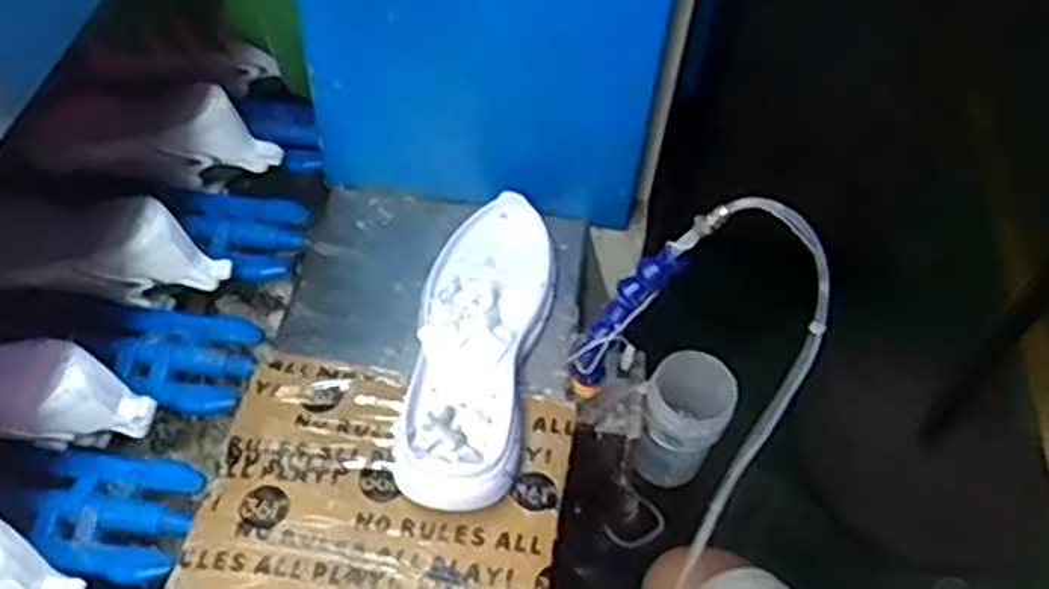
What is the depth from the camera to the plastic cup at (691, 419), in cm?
81.6
